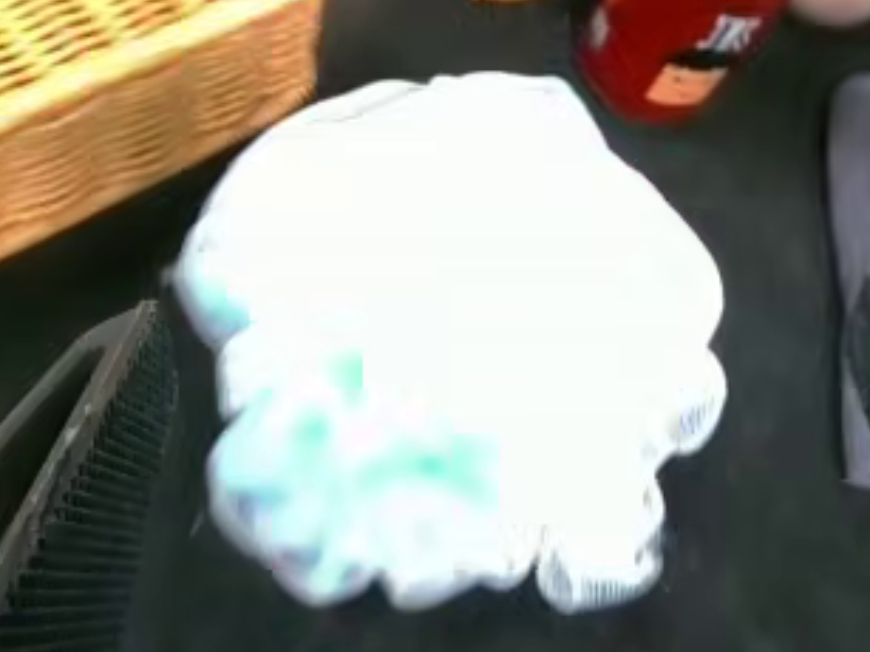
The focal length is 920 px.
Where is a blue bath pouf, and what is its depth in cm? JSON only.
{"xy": [454, 341], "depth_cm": 19.9}
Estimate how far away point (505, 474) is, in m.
0.208
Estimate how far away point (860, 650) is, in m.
0.296
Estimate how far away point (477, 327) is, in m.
0.199
